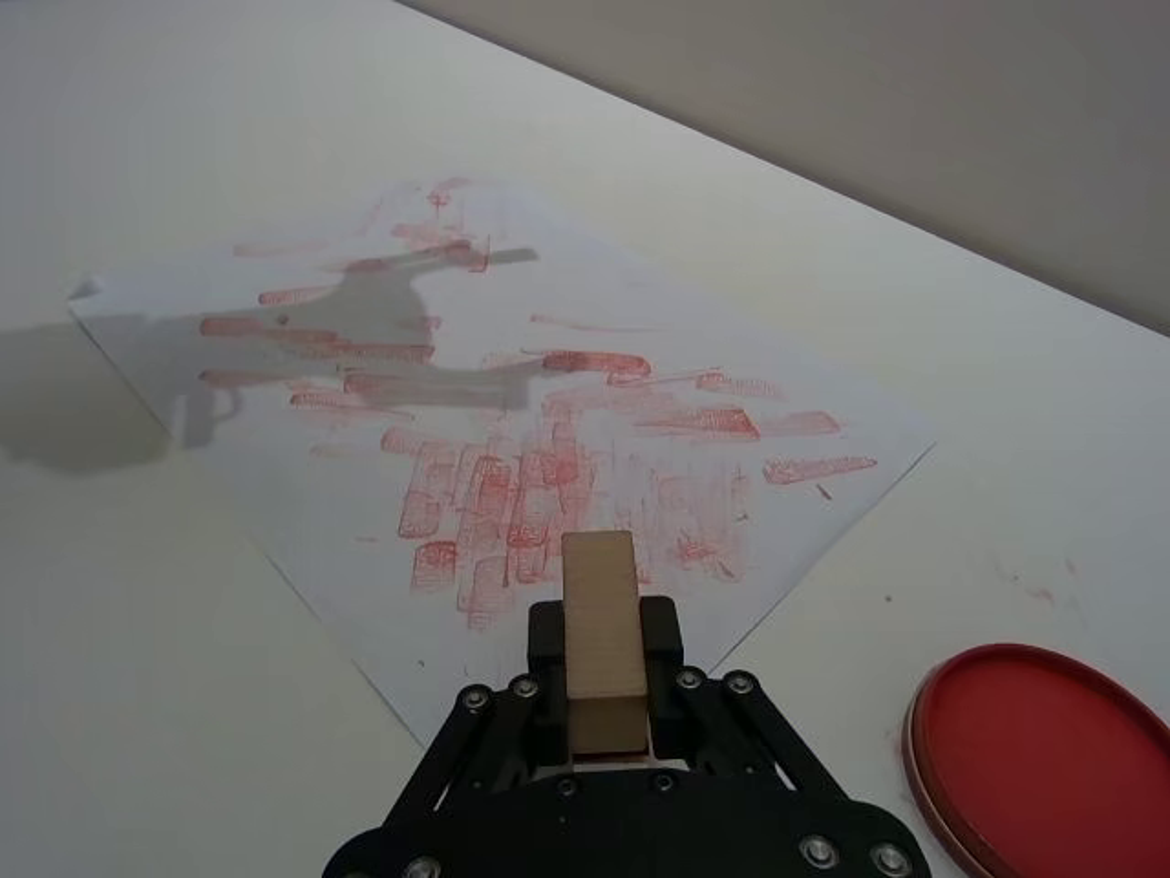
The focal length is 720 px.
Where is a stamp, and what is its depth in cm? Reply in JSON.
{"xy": [598, 589], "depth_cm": 16.4}
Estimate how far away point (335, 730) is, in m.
0.173
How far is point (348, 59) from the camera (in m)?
0.491
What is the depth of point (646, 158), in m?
0.405
